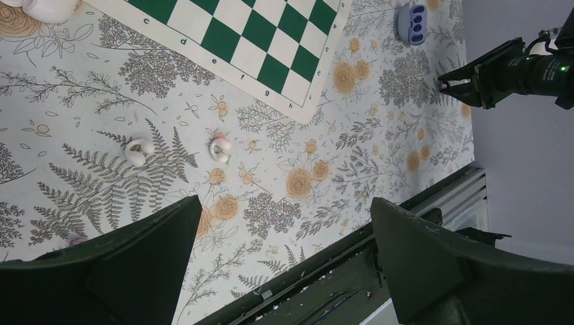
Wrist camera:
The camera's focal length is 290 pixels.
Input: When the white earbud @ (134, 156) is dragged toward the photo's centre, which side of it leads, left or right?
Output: right
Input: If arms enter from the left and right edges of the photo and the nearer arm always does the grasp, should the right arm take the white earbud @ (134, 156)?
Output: no
